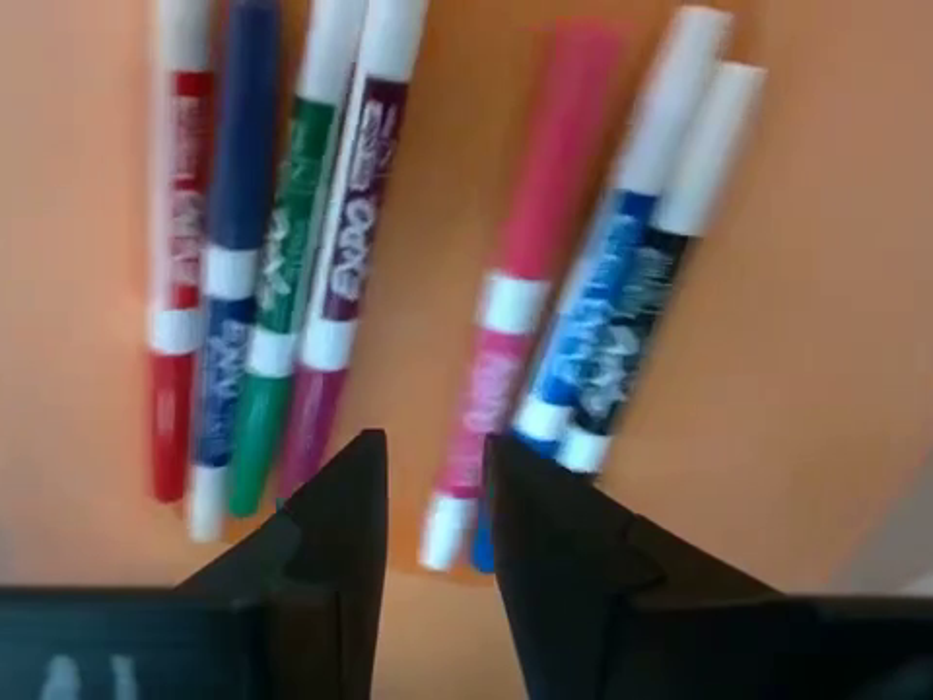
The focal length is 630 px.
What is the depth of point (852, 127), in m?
0.118
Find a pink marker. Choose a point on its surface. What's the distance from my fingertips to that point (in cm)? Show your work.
Where the fingertips would meet: pixel (447, 467), depth ~ 11.0 cm
Pink marker: pixel (564, 137), depth ~ 11.7 cm
Forward = object depth - fingertip depth = 11.7 - 11.0 = 0.7 cm
Right of the fingertips ~ 2.3 cm
Down from the fingertips ~ -6.0 cm
Straight-line distance = sqrt(forward**2 + right**2 + down**2) = sqrt(0.7**2 + 2.3**2 + (-6.0)**2) = 6.5 cm
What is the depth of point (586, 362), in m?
0.134
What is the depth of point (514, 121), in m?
0.120
